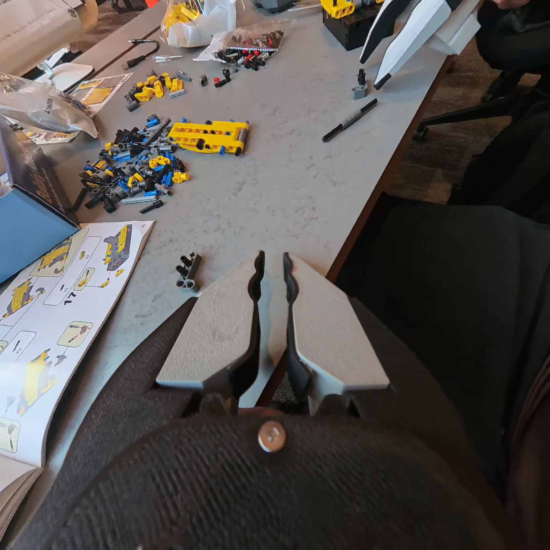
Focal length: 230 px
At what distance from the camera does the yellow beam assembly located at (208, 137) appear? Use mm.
The yellow beam assembly located at (208, 137) sits about 236 mm away.

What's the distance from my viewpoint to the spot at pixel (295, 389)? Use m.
I'd estimate 0.078 m.

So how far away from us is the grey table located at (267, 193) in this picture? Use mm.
Looks like 202 mm.

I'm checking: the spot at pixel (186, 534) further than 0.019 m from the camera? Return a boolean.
true

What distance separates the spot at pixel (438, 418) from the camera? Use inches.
Approximately 2.2 in.

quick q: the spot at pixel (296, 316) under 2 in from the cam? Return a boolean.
false

